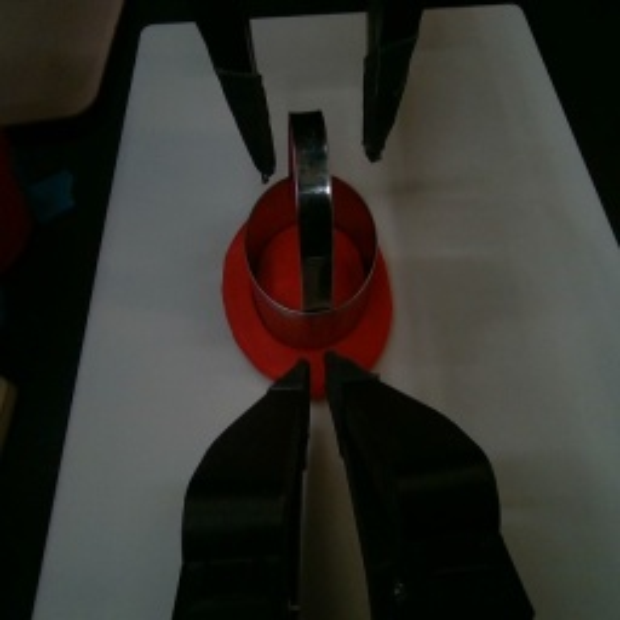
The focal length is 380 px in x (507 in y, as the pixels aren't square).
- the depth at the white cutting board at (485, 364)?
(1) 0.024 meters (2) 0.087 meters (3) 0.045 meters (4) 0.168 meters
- 4
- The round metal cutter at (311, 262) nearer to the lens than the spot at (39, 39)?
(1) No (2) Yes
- 2
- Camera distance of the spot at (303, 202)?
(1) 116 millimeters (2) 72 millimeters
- 1
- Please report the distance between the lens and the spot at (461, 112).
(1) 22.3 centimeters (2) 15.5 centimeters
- 1
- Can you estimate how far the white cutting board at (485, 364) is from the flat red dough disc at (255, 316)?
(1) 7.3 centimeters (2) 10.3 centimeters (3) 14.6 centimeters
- 2
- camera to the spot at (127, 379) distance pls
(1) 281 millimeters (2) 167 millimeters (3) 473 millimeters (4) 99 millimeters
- 2
